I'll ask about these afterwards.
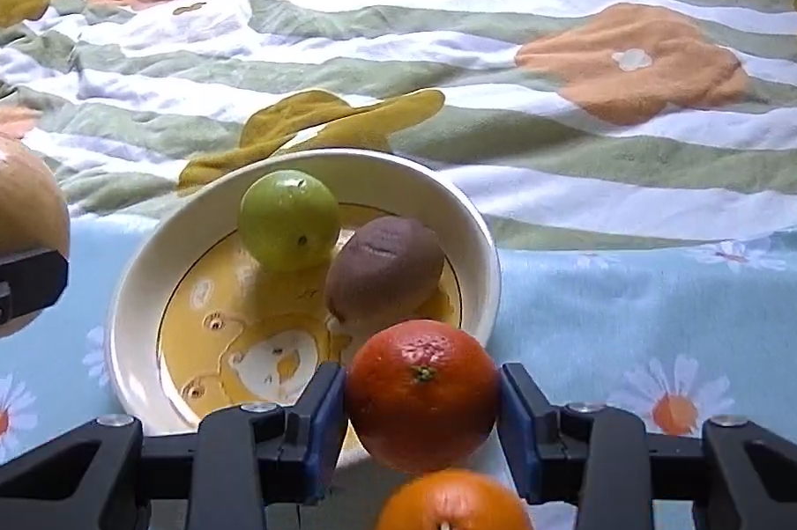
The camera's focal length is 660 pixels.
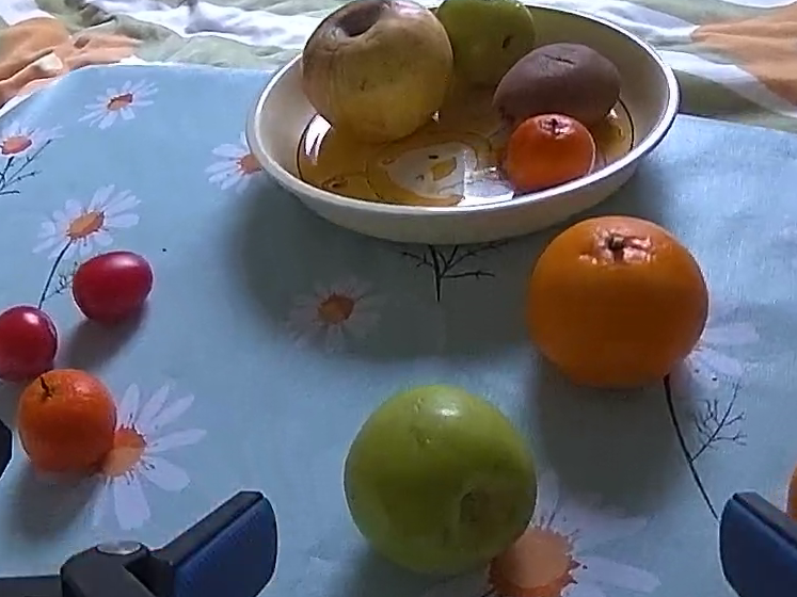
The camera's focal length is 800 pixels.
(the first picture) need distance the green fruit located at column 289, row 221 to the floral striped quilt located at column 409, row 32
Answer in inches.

Somewhere around 24.4 inches.

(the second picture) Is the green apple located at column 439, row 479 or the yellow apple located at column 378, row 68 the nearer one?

Going with the green apple.

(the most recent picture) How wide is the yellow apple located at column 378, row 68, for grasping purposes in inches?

roughly 2.8 inches

